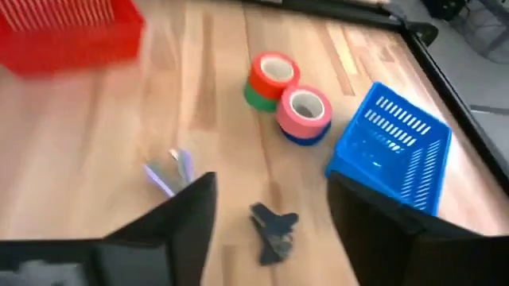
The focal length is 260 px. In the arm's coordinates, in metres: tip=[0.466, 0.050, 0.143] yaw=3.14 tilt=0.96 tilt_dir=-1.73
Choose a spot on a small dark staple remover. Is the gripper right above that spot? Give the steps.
Small dark staple remover: pixel (273, 226)
Going straight down, the gripper lands at: (228, 255)
Offset right in the image ~ 0.042 m
Offset up in the image ~ 0.027 m
Image right, in the arm's axes = (cos(yaw), sin(yaw)) = (cos(3.14), sin(3.14)) = (-1.000, 0.002)
Image up, in the arm's axes = (-sin(yaw), cos(yaw)) = (-0.002, -1.000)
Move = offset right * image right + offset up * image up = 0.042 * (-1.000, 0.002) + 0.027 * (-0.002, -1.000) = (-0.042, -0.027) m
Target = tip + move = (0.466, 0.050) + (-0.042, -0.027) = (0.424, 0.023) m
Length of the move = sqrt((-0.042)**2 + (-0.027)**2) = 0.050 m
Lined up (within 0.02 m)? 0.050 >= 0.02, so no
